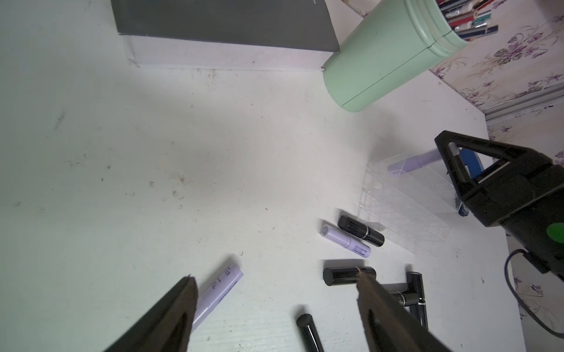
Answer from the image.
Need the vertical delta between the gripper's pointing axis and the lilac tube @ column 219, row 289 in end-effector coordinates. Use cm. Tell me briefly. Approximately 9.2 cm down.
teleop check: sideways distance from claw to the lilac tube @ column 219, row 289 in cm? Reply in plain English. 5.7 cm left to line up with the lilac tube @ column 219, row 289.
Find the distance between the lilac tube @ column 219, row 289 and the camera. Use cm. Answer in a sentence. I'd say 19.1 cm.
